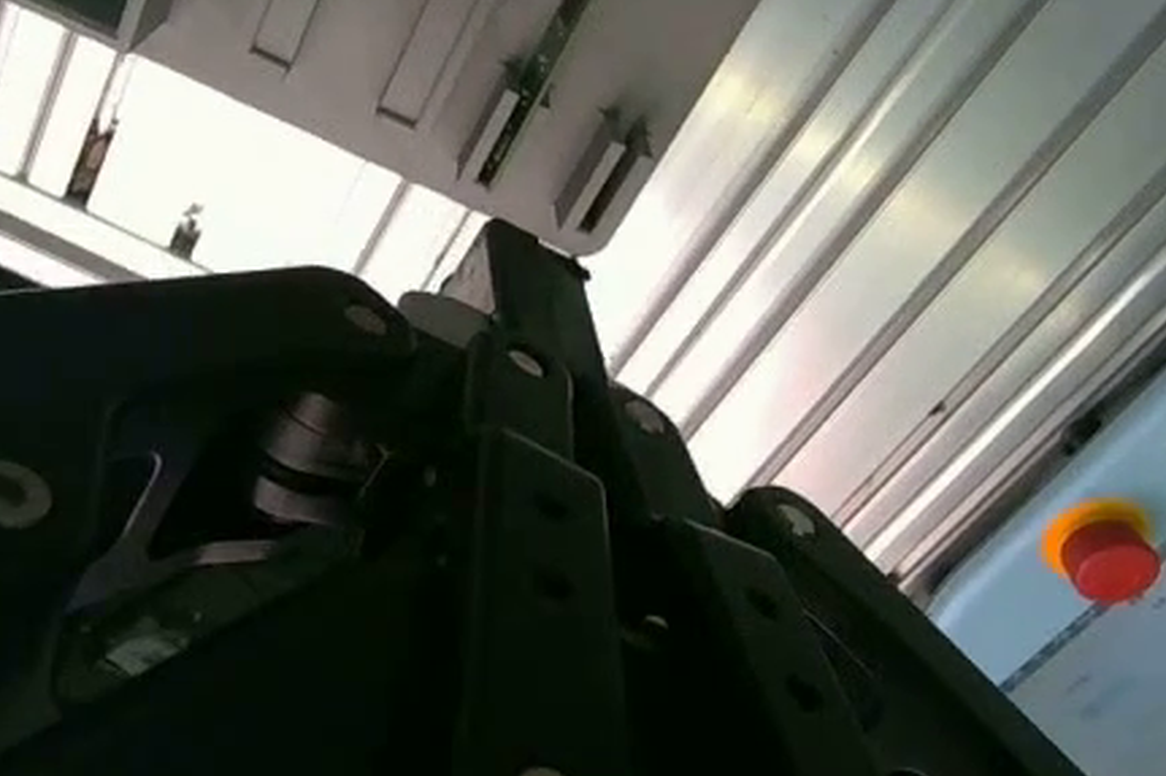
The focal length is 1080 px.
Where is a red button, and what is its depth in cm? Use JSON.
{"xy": [1110, 561], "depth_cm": 37.0}
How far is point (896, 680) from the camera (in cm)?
10.7
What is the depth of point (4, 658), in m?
0.07
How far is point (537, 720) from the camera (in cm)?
7.2
